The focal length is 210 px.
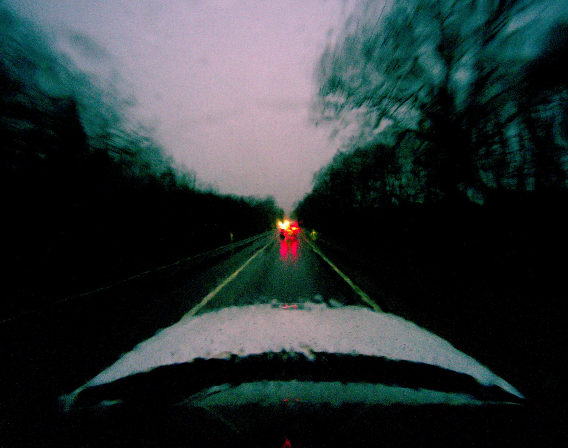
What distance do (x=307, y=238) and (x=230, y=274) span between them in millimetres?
15151

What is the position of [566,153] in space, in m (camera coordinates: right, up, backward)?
(13.76, 3.39, -10.50)

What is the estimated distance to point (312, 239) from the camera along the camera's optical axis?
21.1 m

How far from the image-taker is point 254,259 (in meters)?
9.99

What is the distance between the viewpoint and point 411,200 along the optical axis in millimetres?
16941

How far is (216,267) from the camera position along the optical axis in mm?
7993

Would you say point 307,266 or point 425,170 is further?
point 425,170

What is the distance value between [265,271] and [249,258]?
2535 mm

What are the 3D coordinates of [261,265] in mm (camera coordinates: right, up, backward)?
(-993, -1588, -7956)

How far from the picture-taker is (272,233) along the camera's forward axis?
22.9m

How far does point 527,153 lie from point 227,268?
1597 cm

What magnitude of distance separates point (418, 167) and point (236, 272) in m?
16.4

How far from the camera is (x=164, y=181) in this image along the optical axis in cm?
2544

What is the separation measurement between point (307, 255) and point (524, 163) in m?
11.6

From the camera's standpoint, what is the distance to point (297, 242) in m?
22.9

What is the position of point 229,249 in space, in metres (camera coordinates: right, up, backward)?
(-5.74, -2.66, -20.94)

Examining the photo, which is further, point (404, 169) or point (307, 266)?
point (404, 169)

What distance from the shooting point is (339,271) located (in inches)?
270

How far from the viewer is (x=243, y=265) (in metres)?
7.96

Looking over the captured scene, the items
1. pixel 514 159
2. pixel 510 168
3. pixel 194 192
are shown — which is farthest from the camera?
pixel 194 192

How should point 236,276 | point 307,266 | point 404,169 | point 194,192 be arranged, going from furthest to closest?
point 194,192
point 404,169
point 307,266
point 236,276

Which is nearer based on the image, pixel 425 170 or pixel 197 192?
pixel 425 170

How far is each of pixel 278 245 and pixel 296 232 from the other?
237 cm
